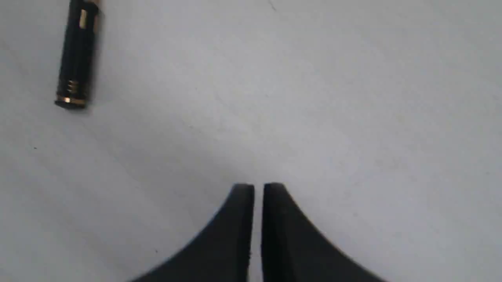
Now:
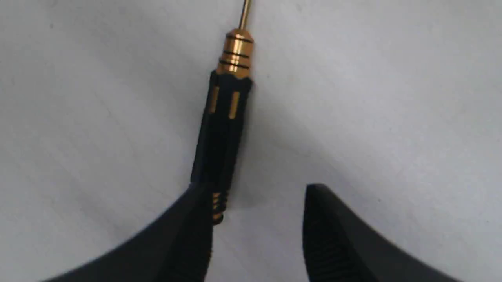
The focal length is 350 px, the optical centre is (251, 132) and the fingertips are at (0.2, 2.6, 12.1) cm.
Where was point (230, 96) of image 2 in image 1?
[80, 11]
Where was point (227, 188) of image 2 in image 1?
[84, 81]
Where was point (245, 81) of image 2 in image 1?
[91, 5]
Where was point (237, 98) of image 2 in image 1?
[85, 14]
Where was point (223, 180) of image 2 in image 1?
[81, 71]
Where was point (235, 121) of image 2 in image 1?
[85, 30]
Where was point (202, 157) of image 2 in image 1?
[68, 53]
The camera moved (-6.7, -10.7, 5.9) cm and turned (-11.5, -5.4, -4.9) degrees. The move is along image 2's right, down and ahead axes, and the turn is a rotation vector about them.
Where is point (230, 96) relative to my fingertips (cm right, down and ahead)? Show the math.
Same point in image 1: (80, 11)
Lens distortion: small
With the camera's turn undone = (80, 11) rotated by (11.5, 5.4, 4.9) degrees = (119, -82)
Parallax in y = -82 − 96 = -178 px
Pixels from centre = -82 − 132 = -214 px
Depth = (focal length × move down − pixels from centre × move ahead) / parallax = (350 × (-10.7) − (-214) × 5.9) / (-178) = (-3745 − (-1262.6)) / (-178) = -2482.4 / (-178) = 13.9 cm
Right of the camera = (x − centre x) × depth / focal length = (230 − 251) × 13.9 / 350 = -0.8 cm
Down from the camera = (y − centre y) × depth / focal length = (96 − 132) × 13.9 / 350 = -1.4 cm
From the fingertips = (right, down, depth) − fingertips = (-0.8, -1.4, 13.9) − (0.2, 2.6, 12.1) = (-1.0, -4.0, 1.8) cm
Between the fingers? no
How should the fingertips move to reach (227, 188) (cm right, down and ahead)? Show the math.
Same point in image 1: (84, 81)
Lens distortion: small
With the camera's turn undone = (84, 81) rotated by (11.5, 5.4, 4.9) degrees = (123, -4)
Parallax in y = -4 − 188 = -192 px
Pixels from centre = -4 − 132 = -136 px
Depth = (focal length × move down − pixels from centre × move ahead) / parallax = (350 × (-10.7) − (-136) × 5.9) / (-192) = (-3745 − (-802.4)) / (-192) = -2942.6 / (-192) = 15.3 cm
Right of the camera = (x − centre x) × depth / focal length = (227 − 251) × 15.3 / 350 = -1.0 cm
Down from the camera = (y − centre y) × depth / focal length = (188 − 132) × 15.3 / 350 = 2.4 cm
From the fingertips = (right, down, depth) − fingertips = (-1.0, 2.4, 15.3) − (0.2, 2.6, 12.1) = (-1.2, -0.2, 3.2) cm
Between the fingers? no
